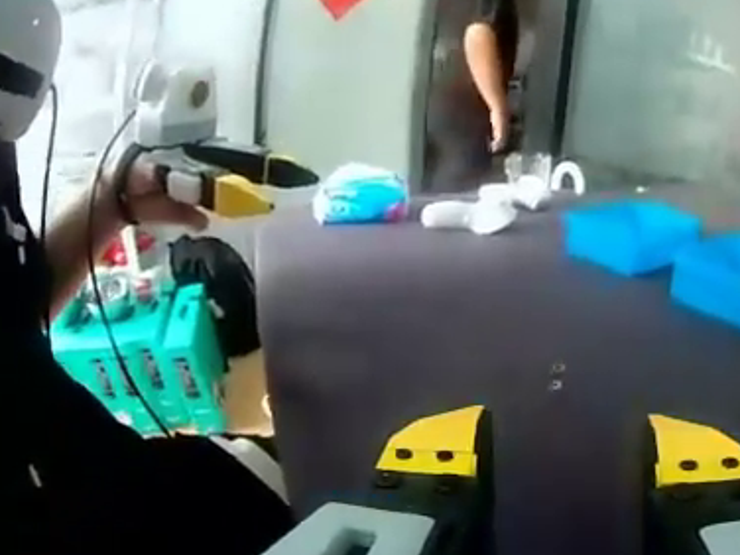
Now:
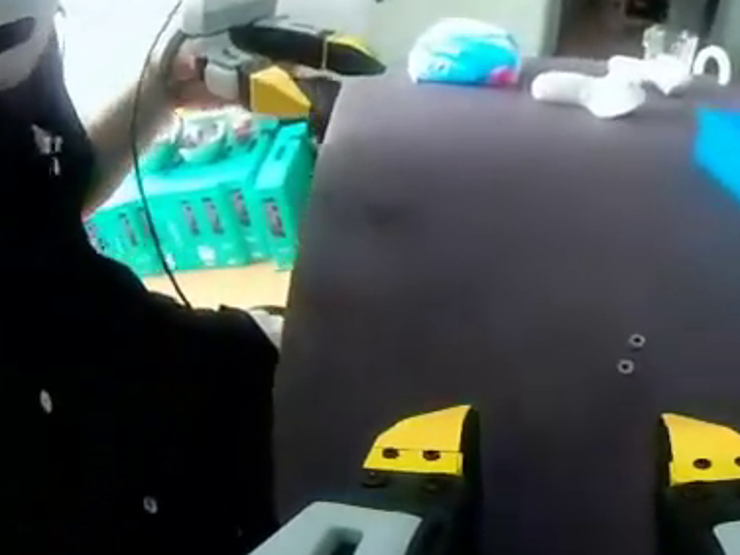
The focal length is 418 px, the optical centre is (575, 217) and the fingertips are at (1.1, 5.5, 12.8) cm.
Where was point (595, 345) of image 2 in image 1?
[526, 379]
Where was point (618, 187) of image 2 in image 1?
[511, 279]
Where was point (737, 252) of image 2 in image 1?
[618, 303]
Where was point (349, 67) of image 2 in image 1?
[288, 181]
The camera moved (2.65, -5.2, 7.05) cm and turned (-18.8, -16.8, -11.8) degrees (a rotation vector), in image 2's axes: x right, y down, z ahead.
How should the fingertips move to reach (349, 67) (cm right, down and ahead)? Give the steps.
In image 1: (288, 181)
Lens distortion: too large to triangulate
Depth ≈ 25.4 cm
Right of the camera ≈ -16.2 cm
Down from the camera ≈ -10.8 cm
Offset = (right, down, depth) − fingertips = (-16.2, -10.8, 25.4) − (1.1, 5.5, 12.8) = (-17.3, -16.3, 12.6) cm
Is that point where the fingertips would close? no
